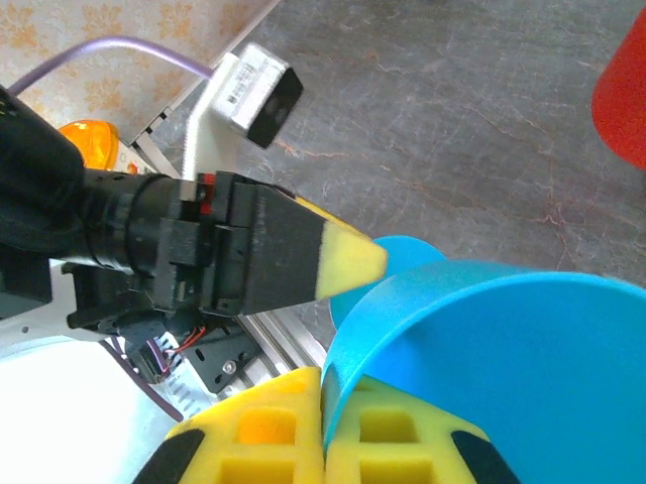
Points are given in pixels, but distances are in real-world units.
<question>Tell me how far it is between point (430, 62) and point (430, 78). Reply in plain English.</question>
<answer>Between point (430, 62) and point (430, 78), the distance is 21 mm.</answer>
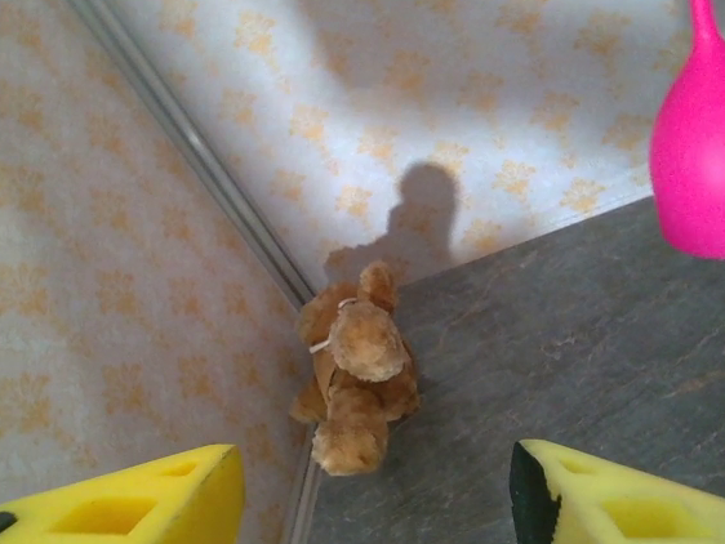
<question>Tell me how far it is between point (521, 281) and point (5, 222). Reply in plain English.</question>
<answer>Between point (521, 281) and point (5, 222), the distance is 561 mm.</answer>
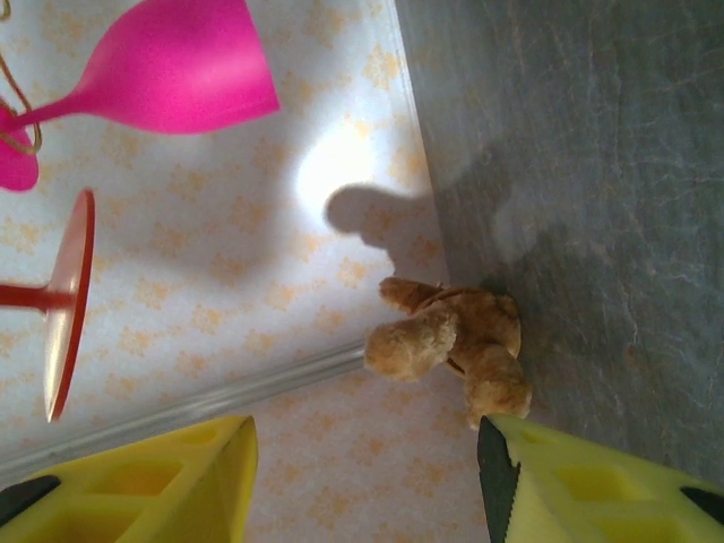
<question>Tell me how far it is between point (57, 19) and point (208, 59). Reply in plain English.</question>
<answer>Between point (57, 19) and point (208, 59), the distance is 445 mm.</answer>
